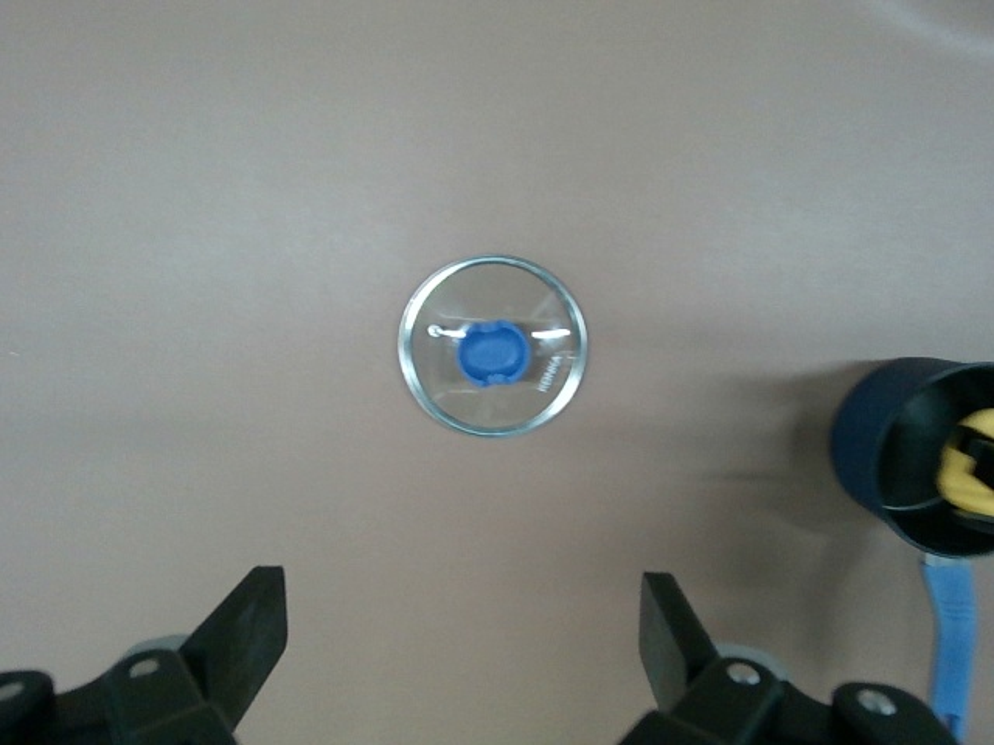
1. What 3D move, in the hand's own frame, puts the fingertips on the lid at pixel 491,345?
0.1 centimeters to the right, 6.0 centimeters up and 35.1 centimeters forward
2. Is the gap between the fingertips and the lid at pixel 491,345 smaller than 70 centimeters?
yep
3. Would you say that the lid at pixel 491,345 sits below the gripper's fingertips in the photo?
nope
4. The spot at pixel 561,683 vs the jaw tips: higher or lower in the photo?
lower
